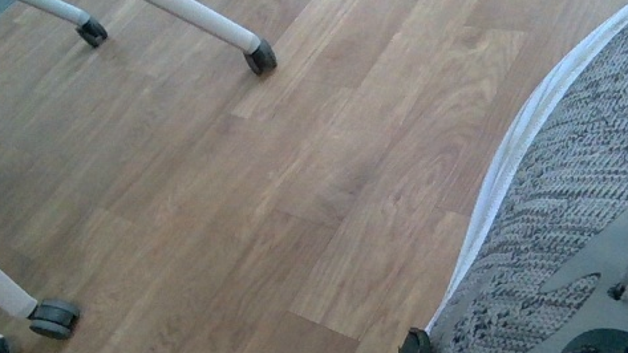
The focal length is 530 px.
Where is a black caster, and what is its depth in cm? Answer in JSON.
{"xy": [55, 317], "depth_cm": 76.1}
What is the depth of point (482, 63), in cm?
79.5
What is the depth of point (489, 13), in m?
0.853
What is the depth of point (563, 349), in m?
0.075
